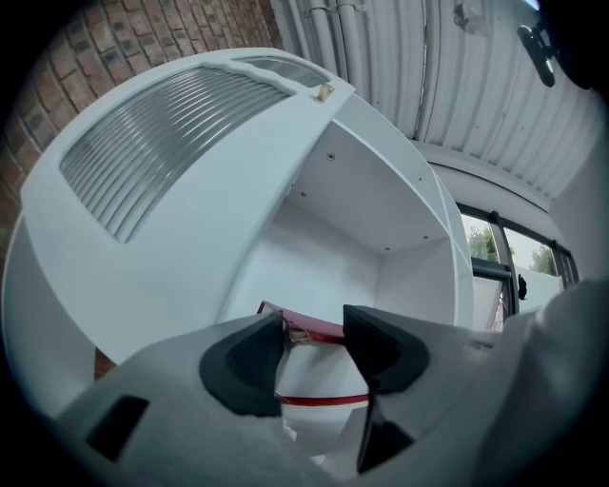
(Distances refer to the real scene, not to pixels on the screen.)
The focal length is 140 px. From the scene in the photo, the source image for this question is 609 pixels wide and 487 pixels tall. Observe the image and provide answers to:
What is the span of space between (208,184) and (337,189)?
0.276 m

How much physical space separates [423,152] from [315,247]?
57.58 inches

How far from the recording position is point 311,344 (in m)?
0.106

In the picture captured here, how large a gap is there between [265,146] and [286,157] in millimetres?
18

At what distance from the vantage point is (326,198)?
335 mm

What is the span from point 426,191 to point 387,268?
0.308m

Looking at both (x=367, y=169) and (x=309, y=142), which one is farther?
(x=367, y=169)

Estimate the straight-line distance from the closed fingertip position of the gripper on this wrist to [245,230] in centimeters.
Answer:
8.1

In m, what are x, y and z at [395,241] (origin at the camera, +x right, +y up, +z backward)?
(0.256, -0.002, -0.385)

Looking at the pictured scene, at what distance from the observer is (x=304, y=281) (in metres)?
0.352

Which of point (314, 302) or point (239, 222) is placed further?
point (314, 302)

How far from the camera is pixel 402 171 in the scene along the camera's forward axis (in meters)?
0.474

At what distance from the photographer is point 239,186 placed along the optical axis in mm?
75

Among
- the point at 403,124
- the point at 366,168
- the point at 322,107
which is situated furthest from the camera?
the point at 403,124

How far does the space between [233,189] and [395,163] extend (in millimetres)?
603

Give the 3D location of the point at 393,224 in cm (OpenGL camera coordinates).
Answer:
(21.5, 4.2, -33.0)

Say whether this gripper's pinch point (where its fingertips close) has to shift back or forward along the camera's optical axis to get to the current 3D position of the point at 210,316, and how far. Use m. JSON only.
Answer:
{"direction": "back", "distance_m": 0.057}

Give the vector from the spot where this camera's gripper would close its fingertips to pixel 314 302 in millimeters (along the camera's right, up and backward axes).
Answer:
(8, -104, -234)

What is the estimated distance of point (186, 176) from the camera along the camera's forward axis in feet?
0.207

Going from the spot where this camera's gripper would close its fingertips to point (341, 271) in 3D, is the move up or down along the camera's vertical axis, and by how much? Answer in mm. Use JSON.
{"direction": "down", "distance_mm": 36}

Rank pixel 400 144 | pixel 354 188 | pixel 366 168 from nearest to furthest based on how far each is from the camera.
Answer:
pixel 366 168 < pixel 354 188 < pixel 400 144

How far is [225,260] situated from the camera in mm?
62

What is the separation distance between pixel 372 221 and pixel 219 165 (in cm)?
35.3

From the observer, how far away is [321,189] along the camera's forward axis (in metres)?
0.317

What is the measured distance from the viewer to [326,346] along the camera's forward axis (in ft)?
0.358

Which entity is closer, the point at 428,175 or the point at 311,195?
the point at 311,195

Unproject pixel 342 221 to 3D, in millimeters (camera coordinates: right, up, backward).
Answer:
(95, 54, -394)
